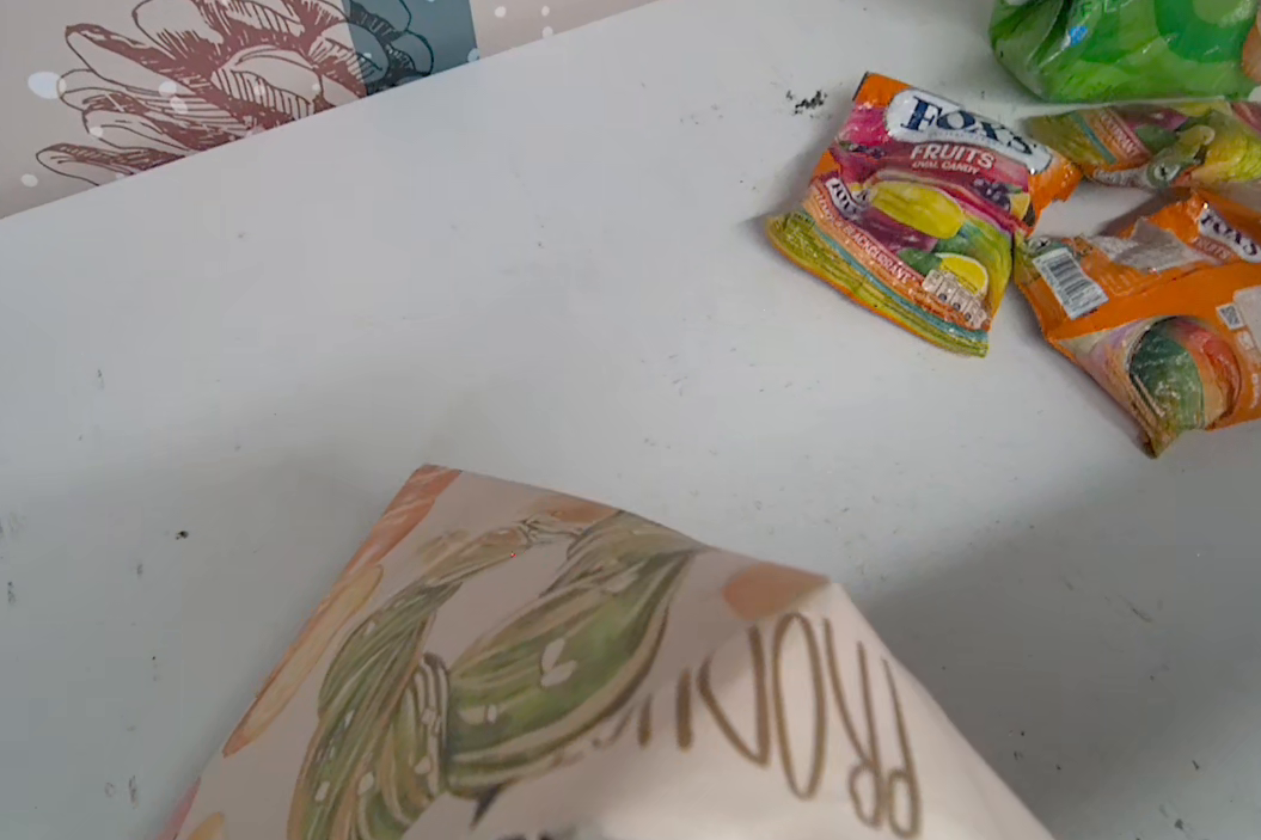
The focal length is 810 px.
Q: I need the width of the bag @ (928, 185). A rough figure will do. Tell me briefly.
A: Something like 11 cm.
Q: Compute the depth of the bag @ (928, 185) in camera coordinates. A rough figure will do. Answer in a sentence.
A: It's 45 cm away.
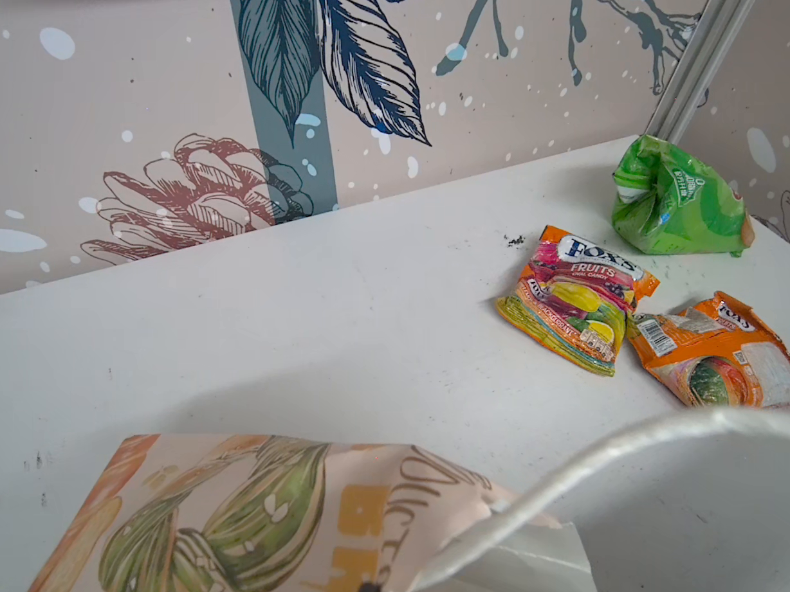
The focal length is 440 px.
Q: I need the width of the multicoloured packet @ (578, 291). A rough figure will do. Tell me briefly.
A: Something like 11 cm.
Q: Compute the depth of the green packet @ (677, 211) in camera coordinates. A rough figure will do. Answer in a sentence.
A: It's 47 cm away.
